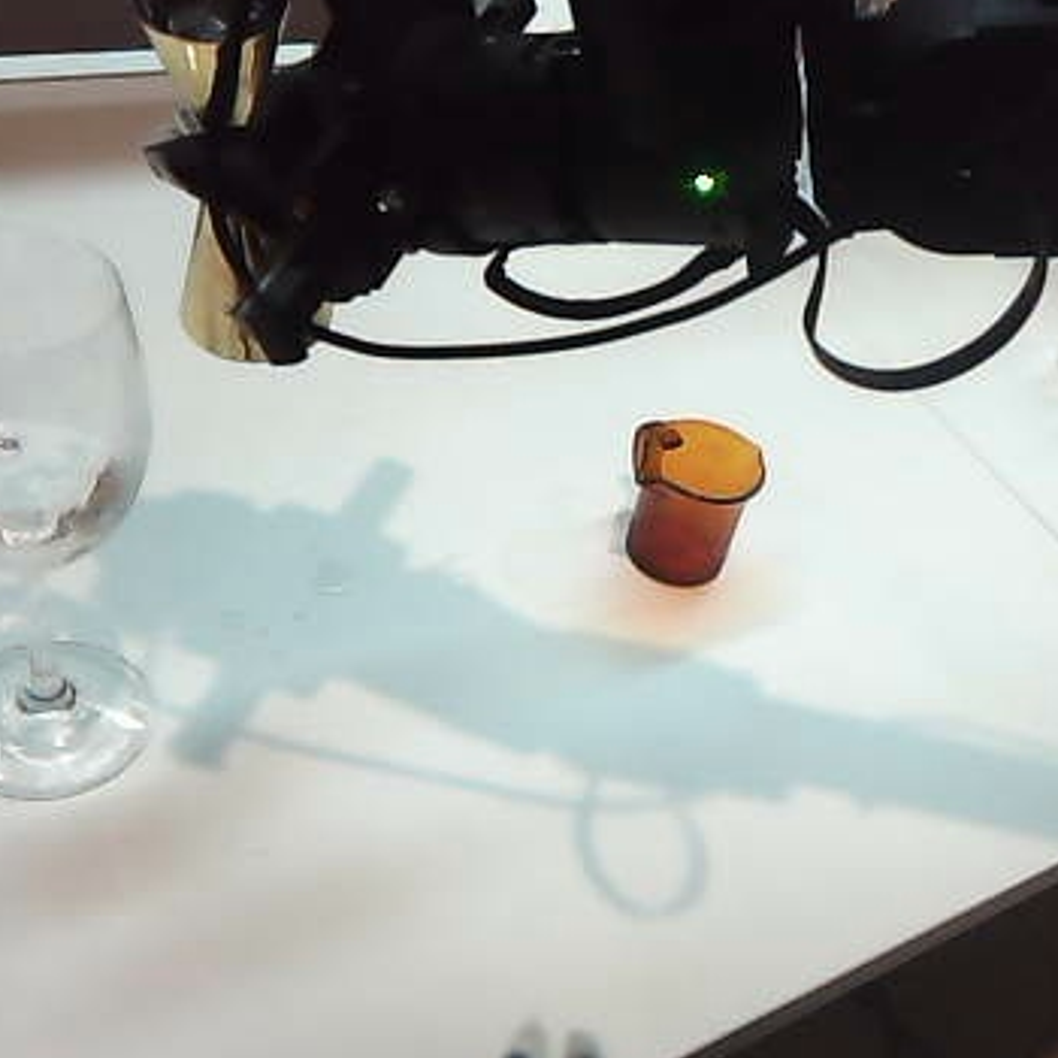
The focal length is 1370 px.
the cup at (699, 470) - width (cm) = 4.9
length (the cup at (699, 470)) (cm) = 7.9
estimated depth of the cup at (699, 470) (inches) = 25.8
